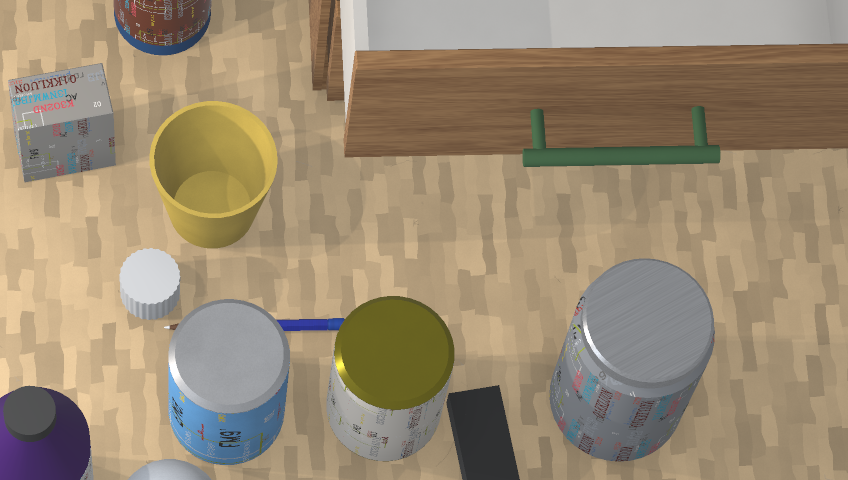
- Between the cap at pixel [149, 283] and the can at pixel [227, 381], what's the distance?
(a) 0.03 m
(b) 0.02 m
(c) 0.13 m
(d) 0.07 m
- c
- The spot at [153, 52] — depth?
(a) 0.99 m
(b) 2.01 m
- b
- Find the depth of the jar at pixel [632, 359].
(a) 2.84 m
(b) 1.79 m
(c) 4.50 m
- b
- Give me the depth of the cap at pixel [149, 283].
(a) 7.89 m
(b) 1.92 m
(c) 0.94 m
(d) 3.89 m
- b
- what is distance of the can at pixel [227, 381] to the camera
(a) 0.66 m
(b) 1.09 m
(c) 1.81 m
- c
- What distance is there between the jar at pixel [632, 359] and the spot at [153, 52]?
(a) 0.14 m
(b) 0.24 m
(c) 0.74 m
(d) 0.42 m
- d
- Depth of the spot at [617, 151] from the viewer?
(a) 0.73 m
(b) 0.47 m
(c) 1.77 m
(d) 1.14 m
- c
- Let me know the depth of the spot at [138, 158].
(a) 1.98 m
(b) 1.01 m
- a
